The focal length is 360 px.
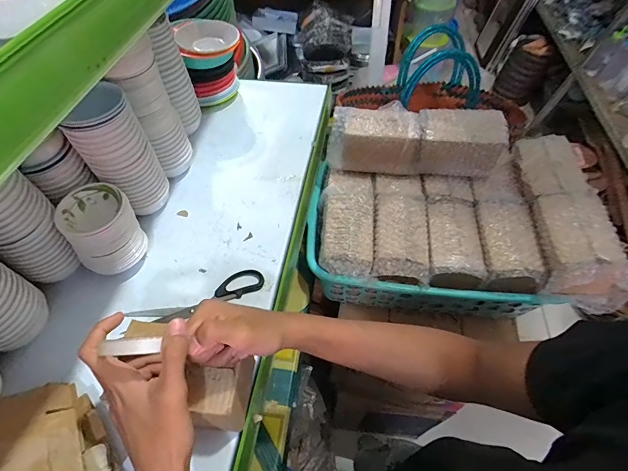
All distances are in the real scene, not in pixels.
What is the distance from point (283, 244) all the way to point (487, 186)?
38.7 centimetres

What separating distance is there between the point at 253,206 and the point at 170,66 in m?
0.274

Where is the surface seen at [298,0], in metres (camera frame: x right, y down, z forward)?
(-0.092, -1.312, 2.003)

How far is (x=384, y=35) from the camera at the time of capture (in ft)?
2.710

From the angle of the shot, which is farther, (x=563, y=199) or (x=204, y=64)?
(x=204, y=64)

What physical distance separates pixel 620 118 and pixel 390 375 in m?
1.966

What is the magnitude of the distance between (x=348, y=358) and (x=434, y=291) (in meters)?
0.257

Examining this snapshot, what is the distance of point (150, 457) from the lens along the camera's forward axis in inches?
10.47

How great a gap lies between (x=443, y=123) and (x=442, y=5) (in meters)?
1.740

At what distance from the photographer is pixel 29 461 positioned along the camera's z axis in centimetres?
32.1

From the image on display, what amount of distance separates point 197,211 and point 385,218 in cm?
31.6

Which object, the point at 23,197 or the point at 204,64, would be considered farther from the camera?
the point at 204,64

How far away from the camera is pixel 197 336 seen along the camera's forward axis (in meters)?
0.283

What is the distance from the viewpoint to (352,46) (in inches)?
80.52

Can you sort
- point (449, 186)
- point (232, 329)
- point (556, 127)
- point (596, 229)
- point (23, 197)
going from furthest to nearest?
point (556, 127) → point (449, 186) → point (596, 229) → point (23, 197) → point (232, 329)

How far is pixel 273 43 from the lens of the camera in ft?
6.852

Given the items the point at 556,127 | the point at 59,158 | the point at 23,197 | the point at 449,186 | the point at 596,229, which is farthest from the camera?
the point at 556,127

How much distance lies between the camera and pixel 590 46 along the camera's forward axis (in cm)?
201.3

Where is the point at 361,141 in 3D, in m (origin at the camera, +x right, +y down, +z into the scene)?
(0.082, -0.167, 0.642)

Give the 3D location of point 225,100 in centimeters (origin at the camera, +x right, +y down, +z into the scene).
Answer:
(-19.5, -29.3, 77.0)

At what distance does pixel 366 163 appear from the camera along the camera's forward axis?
0.681m

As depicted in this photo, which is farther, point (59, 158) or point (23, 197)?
point (59, 158)

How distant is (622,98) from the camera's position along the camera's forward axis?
1.678m
